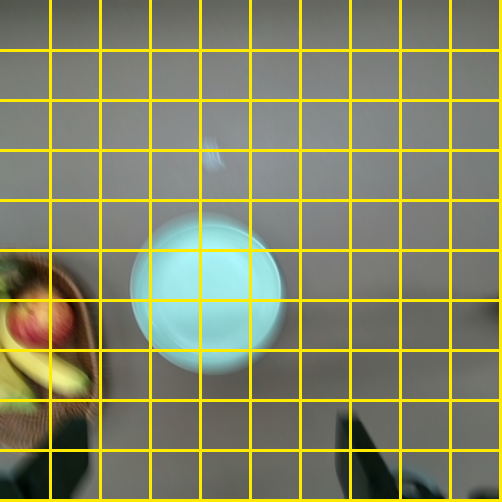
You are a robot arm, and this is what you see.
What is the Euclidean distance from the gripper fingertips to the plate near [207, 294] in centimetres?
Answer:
40.3
